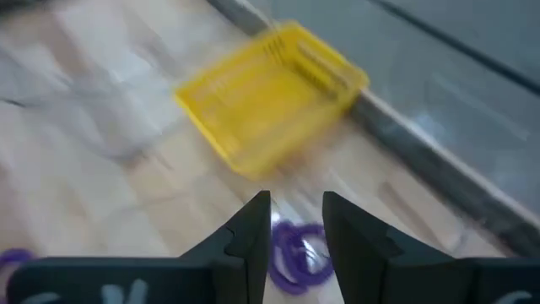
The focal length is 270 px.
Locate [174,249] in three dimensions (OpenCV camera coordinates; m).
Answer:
(-0.084, 0.084, 0.239)

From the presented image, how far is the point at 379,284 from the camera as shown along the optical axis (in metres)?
0.062

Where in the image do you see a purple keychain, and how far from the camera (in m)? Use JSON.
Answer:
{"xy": [290, 252], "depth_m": 0.230}

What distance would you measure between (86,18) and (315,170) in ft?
1.316

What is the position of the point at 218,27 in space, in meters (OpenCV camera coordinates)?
(-0.071, -0.173, 0.375)

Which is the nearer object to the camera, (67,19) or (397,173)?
(397,173)

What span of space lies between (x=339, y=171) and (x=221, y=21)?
0.880 feet

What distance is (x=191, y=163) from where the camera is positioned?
0.914 feet

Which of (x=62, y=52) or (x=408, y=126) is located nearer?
(x=408, y=126)

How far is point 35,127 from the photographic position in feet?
1.011

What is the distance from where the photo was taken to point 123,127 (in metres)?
0.303

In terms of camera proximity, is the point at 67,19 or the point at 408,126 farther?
the point at 67,19

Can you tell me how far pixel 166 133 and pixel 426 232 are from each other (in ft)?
0.889

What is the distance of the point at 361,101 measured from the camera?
0.280 metres

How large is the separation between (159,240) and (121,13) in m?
0.346

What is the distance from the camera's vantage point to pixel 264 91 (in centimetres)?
31.3

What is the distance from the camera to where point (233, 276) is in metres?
0.047

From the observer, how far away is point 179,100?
0.247m
